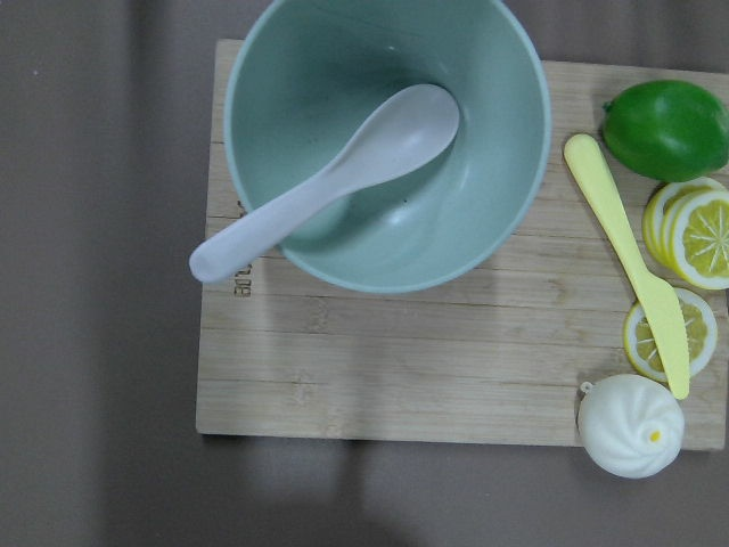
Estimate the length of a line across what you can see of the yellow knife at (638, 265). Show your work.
Actual size ≈ 16.3 cm
Opposite edges: (578, 134), (689, 376)
Apparent size = √((689 − 578)² + (376 − 134)²) = 266 px
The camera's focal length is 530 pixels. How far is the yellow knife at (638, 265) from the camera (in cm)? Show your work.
Depth = focal length × actual size / apparent size = 530 × 16.3 / 266 = 32.5 cm
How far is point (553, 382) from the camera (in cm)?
32.7
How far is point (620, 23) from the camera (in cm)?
33.8
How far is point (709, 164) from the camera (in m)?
0.293
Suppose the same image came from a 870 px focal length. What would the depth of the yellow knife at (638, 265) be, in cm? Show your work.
Depth = focal length × actual size / apparent size = 870 × 16.3 / 266 = 53.3 cm
